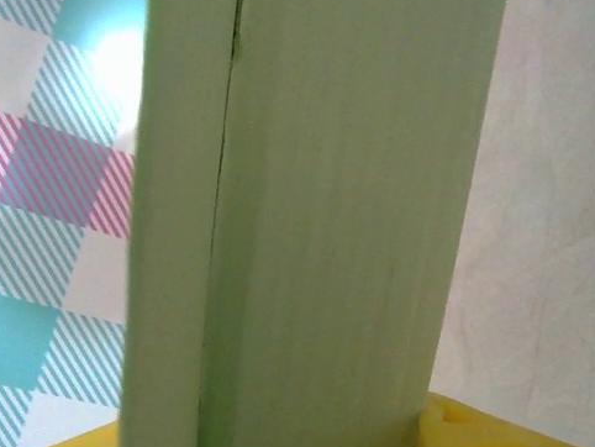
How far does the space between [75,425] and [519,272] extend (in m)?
0.461

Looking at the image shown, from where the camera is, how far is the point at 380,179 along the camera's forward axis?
6.2 cm

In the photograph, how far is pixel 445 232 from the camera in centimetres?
6.9

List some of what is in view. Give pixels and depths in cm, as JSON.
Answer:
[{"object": "paper box", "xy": [315, 252], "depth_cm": 6.0}]

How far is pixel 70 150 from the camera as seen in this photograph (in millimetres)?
497

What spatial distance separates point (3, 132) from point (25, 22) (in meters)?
0.113

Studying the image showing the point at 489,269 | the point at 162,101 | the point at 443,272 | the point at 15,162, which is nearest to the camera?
the point at 162,101

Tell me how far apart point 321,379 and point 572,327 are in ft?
0.649

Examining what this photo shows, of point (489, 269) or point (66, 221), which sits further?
point (66, 221)

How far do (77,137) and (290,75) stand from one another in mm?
503

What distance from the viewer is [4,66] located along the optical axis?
0.481 metres

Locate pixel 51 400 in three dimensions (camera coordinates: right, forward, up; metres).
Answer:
(-0.254, 0.489, -0.183)

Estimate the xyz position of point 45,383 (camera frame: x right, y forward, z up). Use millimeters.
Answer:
(-259, 488, -164)

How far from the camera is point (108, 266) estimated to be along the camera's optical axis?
50.6 centimetres

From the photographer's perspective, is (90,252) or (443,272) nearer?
(443,272)

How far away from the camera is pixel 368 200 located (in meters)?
0.062

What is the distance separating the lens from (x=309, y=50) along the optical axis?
56 millimetres

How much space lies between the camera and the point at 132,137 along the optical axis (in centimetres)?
51.4
